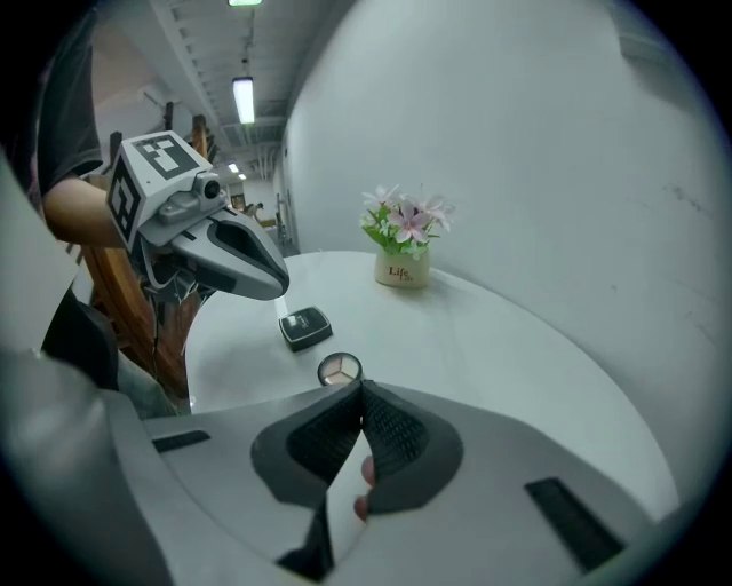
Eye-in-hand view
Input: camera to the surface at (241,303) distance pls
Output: 30.8 centimeters from the camera.
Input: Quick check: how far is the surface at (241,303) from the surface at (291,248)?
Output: They're about 310.2 centimeters apart.
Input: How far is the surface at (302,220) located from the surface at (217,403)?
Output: They're about 230.7 centimeters apart.
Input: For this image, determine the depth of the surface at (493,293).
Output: The depth is 34.2 centimeters.
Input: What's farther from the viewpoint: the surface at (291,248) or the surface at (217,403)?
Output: I think the surface at (291,248).
